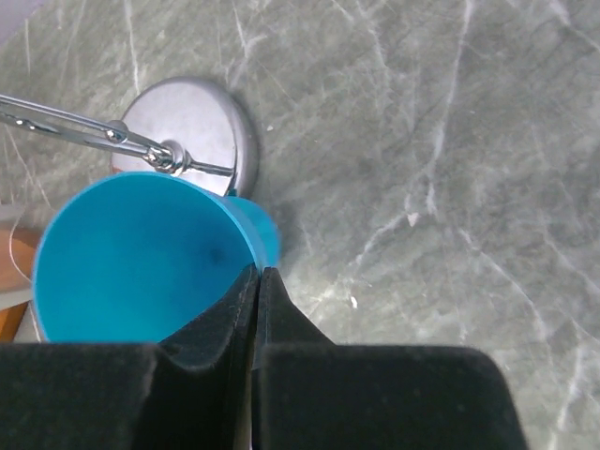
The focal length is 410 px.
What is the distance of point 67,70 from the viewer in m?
0.415

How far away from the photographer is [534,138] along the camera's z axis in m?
0.269

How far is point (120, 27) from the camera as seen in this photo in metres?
0.391

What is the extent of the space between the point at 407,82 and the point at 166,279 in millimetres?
217

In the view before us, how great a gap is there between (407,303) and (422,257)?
3.4 cm

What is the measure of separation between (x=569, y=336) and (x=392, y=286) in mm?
110

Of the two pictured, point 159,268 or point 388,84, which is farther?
point 388,84

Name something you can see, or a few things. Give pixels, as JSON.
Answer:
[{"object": "tilted blue glass", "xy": [134, 267]}]

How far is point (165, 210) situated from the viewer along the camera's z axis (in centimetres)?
19.0

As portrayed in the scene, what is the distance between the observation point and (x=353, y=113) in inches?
12.17

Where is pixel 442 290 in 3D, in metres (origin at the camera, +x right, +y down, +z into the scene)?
(0.097, 0.045, 0.286)

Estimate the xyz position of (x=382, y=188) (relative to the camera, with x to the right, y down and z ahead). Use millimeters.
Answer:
(59, -26, 301)

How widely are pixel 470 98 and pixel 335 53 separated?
4.14 inches

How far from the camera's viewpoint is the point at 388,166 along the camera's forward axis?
11.81 inches

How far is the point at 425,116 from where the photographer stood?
0.957 ft

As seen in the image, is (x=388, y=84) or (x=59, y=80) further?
(x=59, y=80)

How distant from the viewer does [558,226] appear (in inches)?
10.37

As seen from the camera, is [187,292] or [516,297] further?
[516,297]
